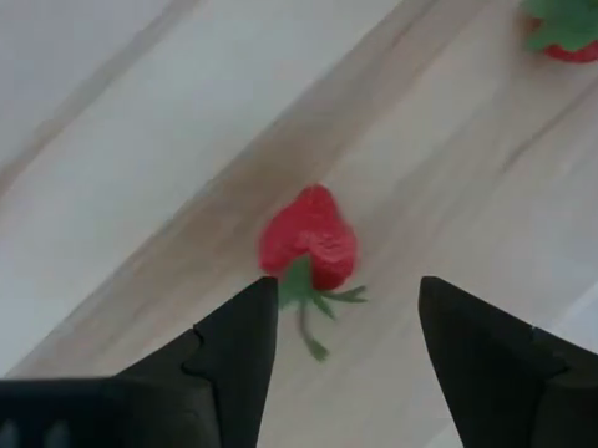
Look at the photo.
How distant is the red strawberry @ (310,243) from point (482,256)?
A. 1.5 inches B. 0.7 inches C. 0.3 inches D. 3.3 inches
D
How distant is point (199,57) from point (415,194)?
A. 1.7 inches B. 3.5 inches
B
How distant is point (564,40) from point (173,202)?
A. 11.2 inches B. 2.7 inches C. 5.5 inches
C
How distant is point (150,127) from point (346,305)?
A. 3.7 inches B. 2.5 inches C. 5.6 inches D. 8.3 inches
A
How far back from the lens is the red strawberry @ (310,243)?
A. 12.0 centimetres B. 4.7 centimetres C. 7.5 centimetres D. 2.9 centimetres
A
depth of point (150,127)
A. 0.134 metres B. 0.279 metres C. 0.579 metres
A
